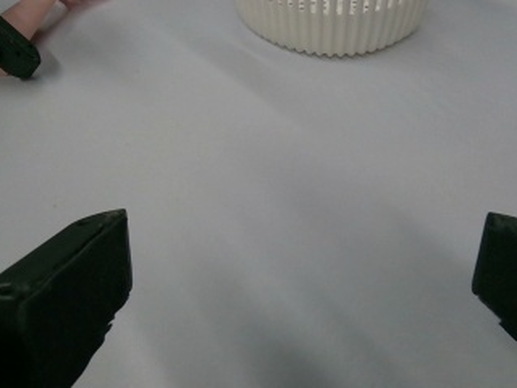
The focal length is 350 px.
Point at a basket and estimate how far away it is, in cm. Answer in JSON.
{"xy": [322, 28], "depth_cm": 22.1}
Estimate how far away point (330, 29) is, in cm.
21.9
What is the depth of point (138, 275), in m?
0.159
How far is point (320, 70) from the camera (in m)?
0.231
